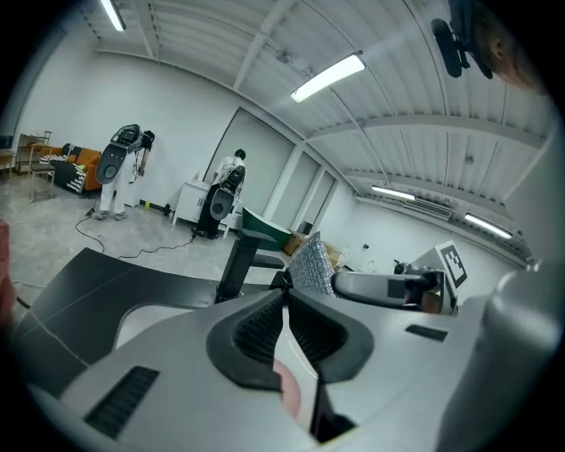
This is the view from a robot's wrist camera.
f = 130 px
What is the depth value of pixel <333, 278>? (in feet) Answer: 0.4
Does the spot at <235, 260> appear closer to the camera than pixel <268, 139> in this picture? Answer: Yes
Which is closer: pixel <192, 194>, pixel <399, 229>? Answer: pixel <192, 194>
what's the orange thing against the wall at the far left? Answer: a sofa
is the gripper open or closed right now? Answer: looks closed, or nearly so
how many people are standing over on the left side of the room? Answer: there are two people standing there.
